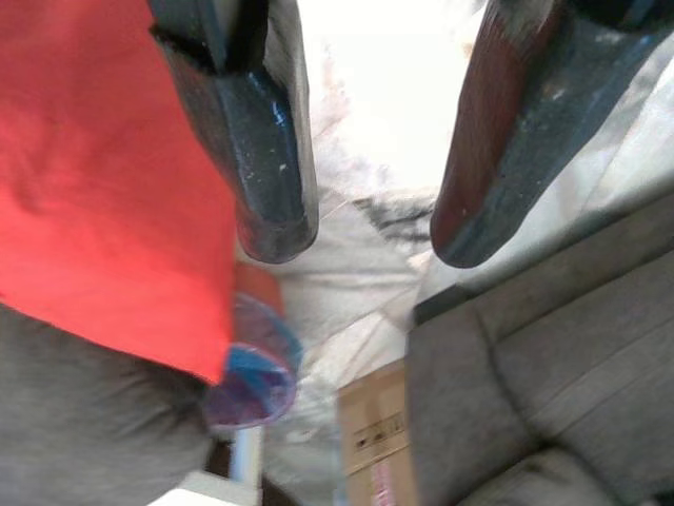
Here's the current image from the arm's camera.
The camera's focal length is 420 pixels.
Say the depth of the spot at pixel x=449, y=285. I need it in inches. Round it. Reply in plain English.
Approximately 39 in.
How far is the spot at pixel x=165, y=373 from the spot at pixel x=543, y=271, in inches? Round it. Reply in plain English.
About 29 in apart.
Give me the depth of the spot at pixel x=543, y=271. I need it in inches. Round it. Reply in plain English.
Roughly 33 in from the viewpoint.
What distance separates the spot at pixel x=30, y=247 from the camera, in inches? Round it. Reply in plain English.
Its depth is about 11 in.
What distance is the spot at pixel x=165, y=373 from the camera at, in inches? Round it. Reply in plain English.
Around 15 in.
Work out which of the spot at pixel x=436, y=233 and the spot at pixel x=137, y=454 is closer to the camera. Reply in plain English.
Pretty sure it's the spot at pixel x=436, y=233.
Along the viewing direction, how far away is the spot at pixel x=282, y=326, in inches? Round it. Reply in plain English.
31 in.
